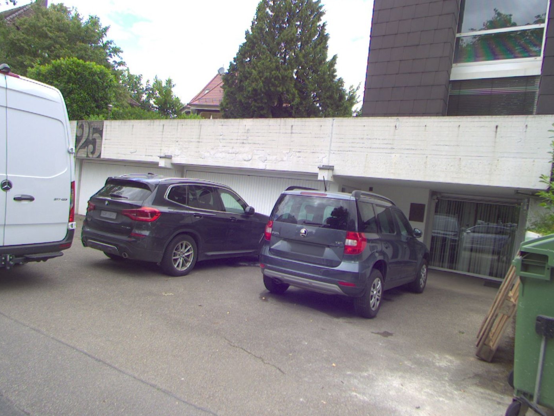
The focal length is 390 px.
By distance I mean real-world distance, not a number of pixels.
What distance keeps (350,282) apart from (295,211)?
148cm

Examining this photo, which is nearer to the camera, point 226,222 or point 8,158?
point 8,158

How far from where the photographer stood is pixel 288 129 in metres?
10.0

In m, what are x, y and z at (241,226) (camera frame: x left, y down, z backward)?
(0.72, 0.36, -7.92)

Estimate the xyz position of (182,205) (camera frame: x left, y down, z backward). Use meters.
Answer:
(1.63, -0.05, -6.70)

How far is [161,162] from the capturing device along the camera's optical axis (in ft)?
39.2

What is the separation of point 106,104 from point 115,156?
3.66m

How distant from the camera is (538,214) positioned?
749 cm

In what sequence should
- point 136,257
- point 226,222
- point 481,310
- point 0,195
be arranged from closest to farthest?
point 0,195 → point 136,257 → point 481,310 → point 226,222

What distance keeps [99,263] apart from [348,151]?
5796 mm

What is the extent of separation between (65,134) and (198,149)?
246 inches

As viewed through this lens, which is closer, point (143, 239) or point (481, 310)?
point (143, 239)

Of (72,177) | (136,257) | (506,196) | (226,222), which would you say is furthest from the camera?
(506,196)

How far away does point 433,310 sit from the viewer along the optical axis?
20.5 ft

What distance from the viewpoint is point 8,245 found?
4.73 meters

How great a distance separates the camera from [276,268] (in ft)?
17.9

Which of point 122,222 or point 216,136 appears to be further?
point 216,136

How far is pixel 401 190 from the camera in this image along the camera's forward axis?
423 inches

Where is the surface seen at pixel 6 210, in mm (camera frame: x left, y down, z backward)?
(3275, 32, -4671)

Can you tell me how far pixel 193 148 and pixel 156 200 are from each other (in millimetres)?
5577

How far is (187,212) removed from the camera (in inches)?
267

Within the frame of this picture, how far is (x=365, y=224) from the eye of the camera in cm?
511

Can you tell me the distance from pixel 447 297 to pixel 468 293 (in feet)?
3.06
